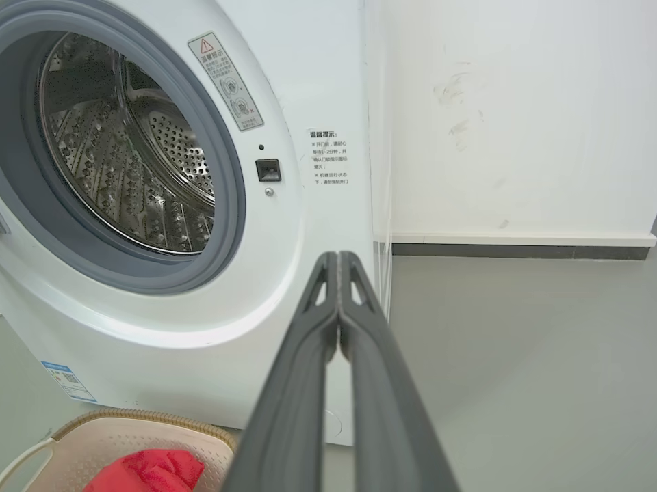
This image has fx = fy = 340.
Distance between the white wall at x=534, y=117 and the surface at x=474, y=266 please
Measure in centimeters. Digits only.
Answer:
41.0
Checking: how far is the white wall at x=534, y=117 from my camera right now? Measure in centimeters. Digits only.
Answer:
76.9
Which of these two is further from the camera: the surface at x=475, y=119, the surface at x=500, y=413?
Answer:
surface at x=475, y=119
What's the depth of the surface at x=474, y=266 in this frame? Measure in centimeters. Digits only.
Answer:
94.9
From this vantage point, how far off is the surface at x=545, y=380? Measure in centimeters. Digits only.
Answer:
62.5
what depth is the surface at x=137, y=55 at
Measure in centimeters. Digits only.
Answer:
28.7
Depth-wise, which is further back, the surface at x=477, y=277 or the surface at x=155, y=467?
Answer:
surface at x=477, y=277
Estimate the distance that separates the surface at x=500, y=413 and the surface at x=475, y=119. Measure in centimeters. Digits only.
Answer:
64.4
